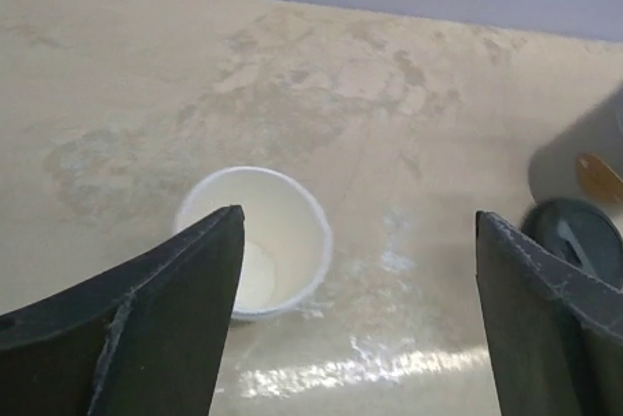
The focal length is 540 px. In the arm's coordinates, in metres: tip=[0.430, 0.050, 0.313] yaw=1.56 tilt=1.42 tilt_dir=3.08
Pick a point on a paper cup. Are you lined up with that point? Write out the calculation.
Paper cup: at (275, 278)
Where the gripper would land if lowered vertically: (249, 376)
Error right in the image ≈ 0.008 m
Error up in the image ≈ 0.063 m
Image right, in the arm's axes = (cos(yaw), sin(yaw)) = (cos(1.56), sin(1.56)) = (0.011, 1.000)
Image up, in the arm's axes = (-sin(yaw), cos(yaw)) = (-1.000, 0.011)
Move = error right · image right + error up · image up = 0.008 · (0.011, 1.000) + 0.063 · (-1.000, 0.011) = (-0.063, 0.009) m
Target = tip + move = (0.430, 0.050) + (-0.063, 0.009) = (0.367, 0.059) m
Distance to move = √((-0.063)² + 0.009²) = 0.064 m
Lined up (within 0.02 m)? 0.064 ≥ 0.02, so no
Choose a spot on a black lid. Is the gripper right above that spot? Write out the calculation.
Black lid: at (568, 227)
Where the gripper would land if lowered vertically: (249, 376)
Error right in the image ≈ 0.213 m
Error up in the image ≈ 0.095 m
Image right, in the arm's axes = (cos(yaw), sin(yaw)) = (cos(1.56), sin(1.56)) = (0.011, 1.000)
Image up, in the arm's axes = (-sin(yaw), cos(yaw)) = (-1.000, 0.011)
Move = error right · image right + error up · image up = 0.213 · (0.011, 1.000) + 0.095 · (-1.000, 0.011) = (-0.093, 0.214) m
Target = tip + move = (0.430, 0.050) + (-0.093, 0.214) = (0.337, 0.264) m
Distance to move = √((-0.093)² + 0.214²) = 0.233 m
Lined up (within 0.02 m)? 0.233 ≥ 0.02, so no
